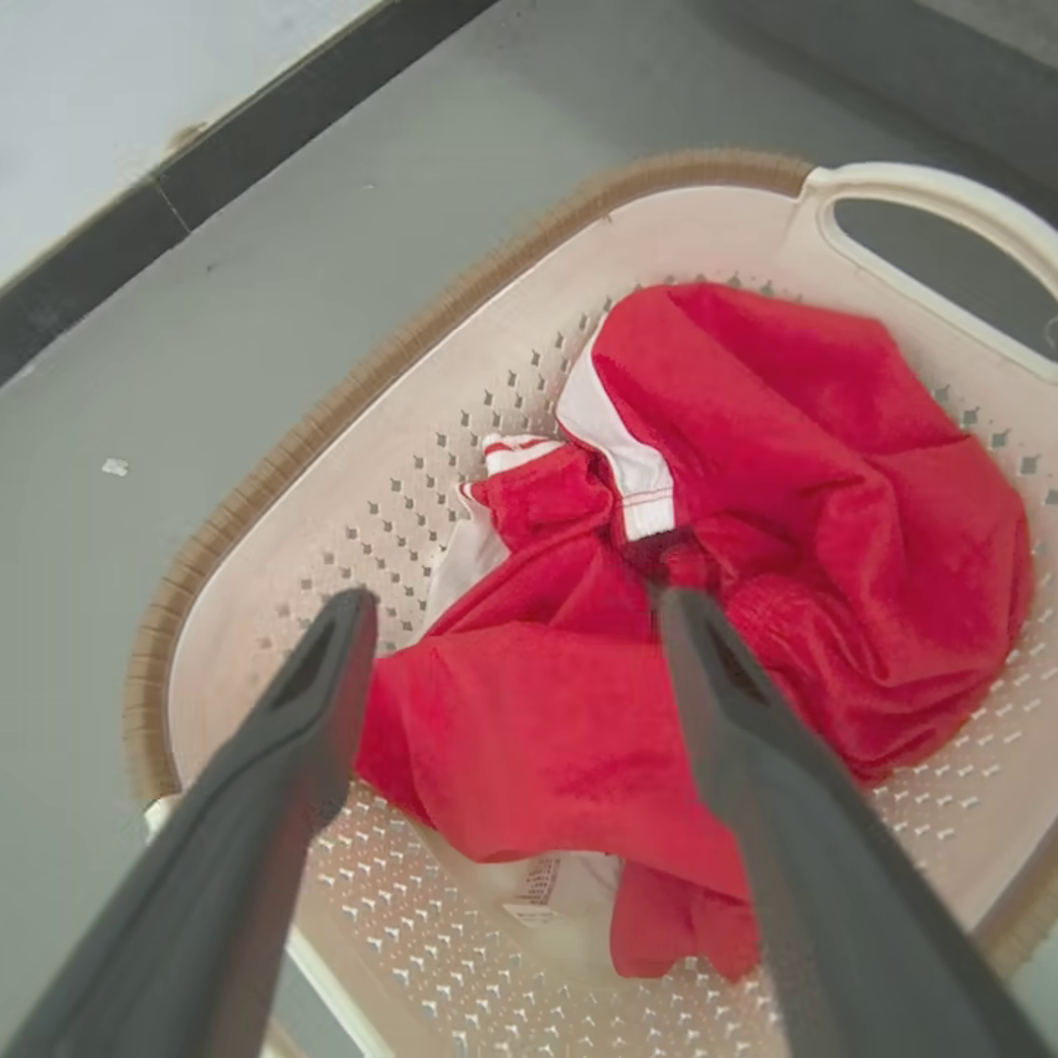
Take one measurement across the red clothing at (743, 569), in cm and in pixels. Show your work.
Real size ≈ 21.4 cm
Edge pixels: (508, 858), (908, 369)
Size in the image = sqrt((908 - 508)^2 + (858 - 369)^2) = 632 px
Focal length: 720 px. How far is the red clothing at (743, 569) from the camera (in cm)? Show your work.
Depth = focal length * real size / size in the image = 720 * 21.4 / 632 = 24.4 cm
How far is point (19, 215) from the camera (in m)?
0.39
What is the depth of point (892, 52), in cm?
34.4
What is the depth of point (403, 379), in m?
0.23
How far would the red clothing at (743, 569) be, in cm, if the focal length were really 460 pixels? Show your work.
Depth = focal length * real size / size in the image = 460 * 21.4 / 632 = 15.6 cm
